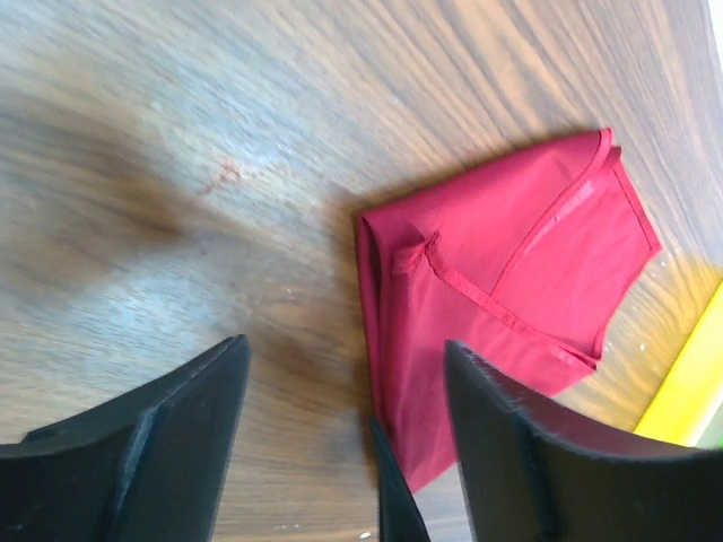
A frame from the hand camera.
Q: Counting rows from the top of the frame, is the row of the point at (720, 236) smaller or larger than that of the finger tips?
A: Smaller.
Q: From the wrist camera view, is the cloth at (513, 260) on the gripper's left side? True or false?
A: false
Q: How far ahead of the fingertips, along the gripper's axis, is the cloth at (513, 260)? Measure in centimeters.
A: 12.4 centimeters forward.
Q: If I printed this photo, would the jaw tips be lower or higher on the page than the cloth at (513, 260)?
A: Lower.
